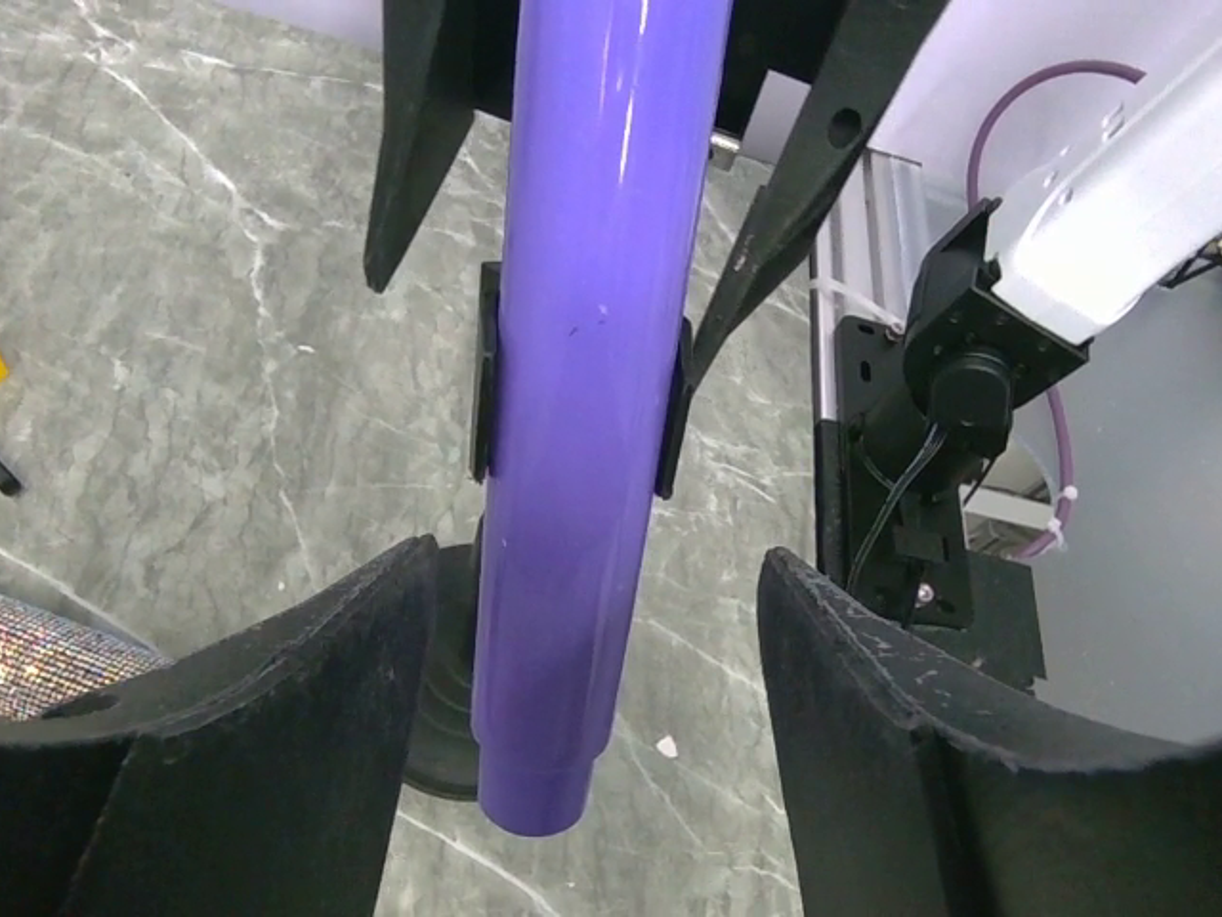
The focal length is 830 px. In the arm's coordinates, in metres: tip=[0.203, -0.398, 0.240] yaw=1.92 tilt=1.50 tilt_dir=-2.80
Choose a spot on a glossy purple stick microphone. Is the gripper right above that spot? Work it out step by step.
Glossy purple stick microphone: at (596, 383)
Where the gripper would land: (596, 560)
Offset right in the image ≈ -0.005 m
Offset up in the image ≈ 0.018 m
Image right, in the arm's axes = (cos(yaw), sin(yaw)) = (cos(1.92), sin(1.92)) = (-0.342, 0.940)
Image up, in the arm's axes = (-sin(yaw), cos(yaw)) = (-0.940, -0.342)
Move = offset right × image right + offset up × image up = -0.005 × (-0.342, 0.940) + 0.018 × (-0.940, -0.342) = (-0.015, -0.011) m
New position = tip + move = (0.203, -0.398) + (-0.015, -0.011) = (0.188, -0.409) m
Length of the move = √((-0.015)² + (-0.011)²) = 0.019 m
Lined up (within 0.02 m)? 0.019 < 0.02, so yes
